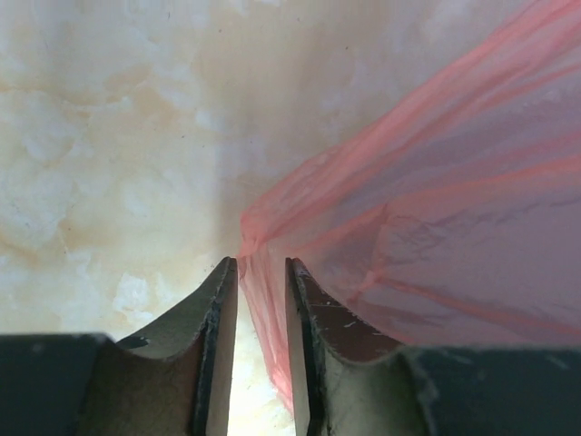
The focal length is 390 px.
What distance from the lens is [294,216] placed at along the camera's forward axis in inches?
6.84

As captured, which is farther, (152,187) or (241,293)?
(241,293)

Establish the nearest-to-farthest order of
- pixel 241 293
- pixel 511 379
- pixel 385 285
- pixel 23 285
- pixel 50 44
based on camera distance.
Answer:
1. pixel 511 379
2. pixel 50 44
3. pixel 23 285
4. pixel 241 293
5. pixel 385 285

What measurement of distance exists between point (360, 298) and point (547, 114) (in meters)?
0.124

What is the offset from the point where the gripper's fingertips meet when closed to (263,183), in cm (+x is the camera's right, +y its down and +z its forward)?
(0.0, -3.4, 1.4)

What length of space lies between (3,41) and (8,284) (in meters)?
0.086

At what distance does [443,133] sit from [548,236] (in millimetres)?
90

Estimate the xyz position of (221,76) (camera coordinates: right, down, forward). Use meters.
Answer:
(-0.026, -0.052, 0.142)

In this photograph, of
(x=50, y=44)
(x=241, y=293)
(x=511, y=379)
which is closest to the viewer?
(x=511, y=379)

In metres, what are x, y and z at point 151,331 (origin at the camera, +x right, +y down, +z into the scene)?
(-0.029, 0.024, 0.080)

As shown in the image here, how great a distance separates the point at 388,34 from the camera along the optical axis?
15.9 cm

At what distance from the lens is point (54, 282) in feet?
0.476

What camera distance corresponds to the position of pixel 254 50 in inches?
5.62

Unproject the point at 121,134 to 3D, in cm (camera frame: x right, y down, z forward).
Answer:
(-6.1, -3.0, 13.6)

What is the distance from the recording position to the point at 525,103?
18.8cm

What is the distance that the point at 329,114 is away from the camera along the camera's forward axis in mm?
162

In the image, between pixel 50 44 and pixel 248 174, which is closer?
pixel 50 44

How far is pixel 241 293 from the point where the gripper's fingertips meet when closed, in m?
0.035

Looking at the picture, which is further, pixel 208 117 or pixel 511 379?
pixel 208 117

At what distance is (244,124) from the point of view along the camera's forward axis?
15.1 cm

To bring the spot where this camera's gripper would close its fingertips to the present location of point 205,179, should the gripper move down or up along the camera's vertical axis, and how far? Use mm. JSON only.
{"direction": "up", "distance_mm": 35}

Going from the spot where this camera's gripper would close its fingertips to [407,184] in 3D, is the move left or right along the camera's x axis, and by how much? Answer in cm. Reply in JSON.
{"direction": "right", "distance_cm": 6.5}

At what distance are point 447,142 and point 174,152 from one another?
0.121 meters

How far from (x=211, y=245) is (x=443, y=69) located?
126mm

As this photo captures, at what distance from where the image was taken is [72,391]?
0.102 ft

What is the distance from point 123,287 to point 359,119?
120mm

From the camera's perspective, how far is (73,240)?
0.468ft
